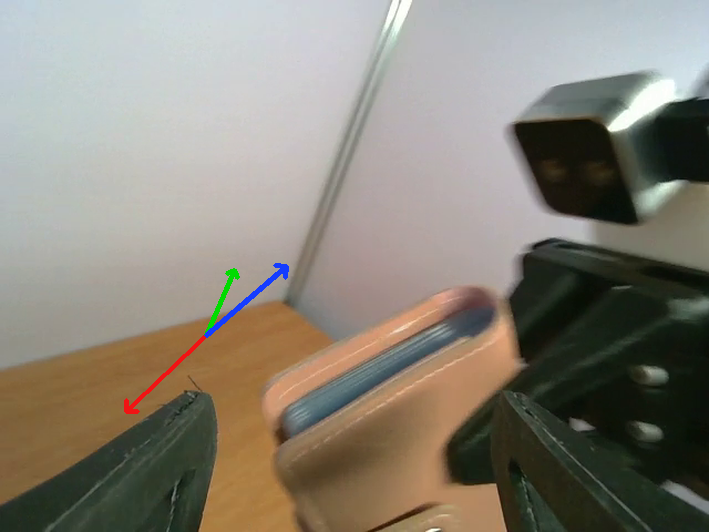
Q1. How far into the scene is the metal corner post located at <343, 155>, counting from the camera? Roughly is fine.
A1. 916 mm

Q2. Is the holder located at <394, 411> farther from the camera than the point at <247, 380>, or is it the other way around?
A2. the point at <247, 380>

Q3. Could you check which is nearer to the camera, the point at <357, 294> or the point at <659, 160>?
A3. the point at <659, 160>

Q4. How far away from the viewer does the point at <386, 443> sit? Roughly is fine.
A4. 109 mm

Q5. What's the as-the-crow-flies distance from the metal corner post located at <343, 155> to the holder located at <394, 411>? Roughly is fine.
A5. 852 mm

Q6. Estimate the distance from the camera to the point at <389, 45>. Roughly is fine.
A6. 847 mm

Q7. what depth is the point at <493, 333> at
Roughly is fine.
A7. 112 mm

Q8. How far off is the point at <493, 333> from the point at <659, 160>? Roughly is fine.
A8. 70 mm

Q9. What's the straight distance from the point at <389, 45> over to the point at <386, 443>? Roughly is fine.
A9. 878 mm

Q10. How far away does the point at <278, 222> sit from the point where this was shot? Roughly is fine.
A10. 883 mm

